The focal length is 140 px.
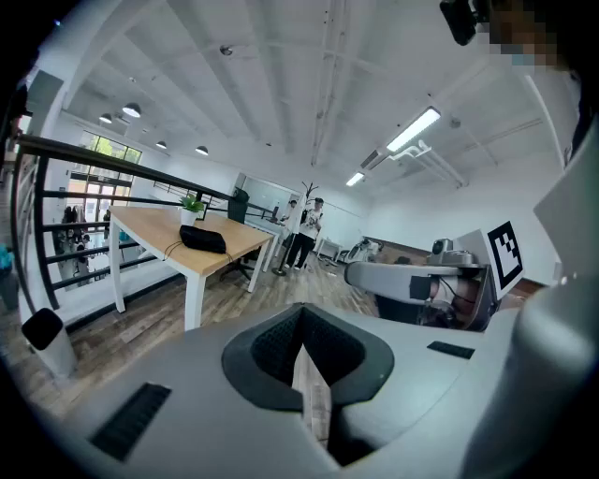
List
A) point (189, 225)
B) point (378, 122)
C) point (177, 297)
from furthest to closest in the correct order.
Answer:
point (378, 122) → point (177, 297) → point (189, 225)

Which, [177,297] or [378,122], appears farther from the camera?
[378,122]

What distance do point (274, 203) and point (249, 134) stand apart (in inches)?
120.97

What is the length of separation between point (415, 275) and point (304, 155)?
613.1 cm

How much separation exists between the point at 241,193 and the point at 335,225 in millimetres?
4487

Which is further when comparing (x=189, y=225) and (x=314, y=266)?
(x=314, y=266)

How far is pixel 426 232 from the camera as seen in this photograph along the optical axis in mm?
2527

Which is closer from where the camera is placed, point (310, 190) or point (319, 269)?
point (310, 190)

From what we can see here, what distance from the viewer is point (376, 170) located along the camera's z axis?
147.93 inches

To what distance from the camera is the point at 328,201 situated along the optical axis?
18.424 feet

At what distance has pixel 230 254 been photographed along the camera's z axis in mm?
620

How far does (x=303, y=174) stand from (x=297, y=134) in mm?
1758

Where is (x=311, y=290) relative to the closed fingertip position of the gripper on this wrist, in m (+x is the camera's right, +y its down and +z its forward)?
(0.198, 0.898, 2.241)

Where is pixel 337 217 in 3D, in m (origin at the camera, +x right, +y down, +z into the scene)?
(1.556, -0.751, 5.637)

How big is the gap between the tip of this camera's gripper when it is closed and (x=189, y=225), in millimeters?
946

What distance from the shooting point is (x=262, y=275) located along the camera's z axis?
7.365 ft

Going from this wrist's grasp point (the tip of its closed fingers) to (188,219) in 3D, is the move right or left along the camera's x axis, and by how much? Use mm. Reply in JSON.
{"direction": "left", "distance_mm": 680}

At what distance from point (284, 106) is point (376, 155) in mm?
2611

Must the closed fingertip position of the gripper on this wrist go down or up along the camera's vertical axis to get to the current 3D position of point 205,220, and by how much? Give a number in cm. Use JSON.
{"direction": "up", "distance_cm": 18.3}

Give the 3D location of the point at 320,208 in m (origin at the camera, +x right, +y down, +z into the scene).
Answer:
(0.465, -0.608, 3.042)

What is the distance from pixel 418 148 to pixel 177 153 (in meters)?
8.944

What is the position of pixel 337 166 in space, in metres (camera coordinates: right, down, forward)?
(1.443, -2.653, 4.948)

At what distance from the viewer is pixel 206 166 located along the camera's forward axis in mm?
5315

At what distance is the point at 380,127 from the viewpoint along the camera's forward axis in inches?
90.10

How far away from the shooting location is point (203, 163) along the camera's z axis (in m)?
5.279

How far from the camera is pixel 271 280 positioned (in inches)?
86.95

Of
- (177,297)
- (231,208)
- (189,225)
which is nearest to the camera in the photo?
(189,225)
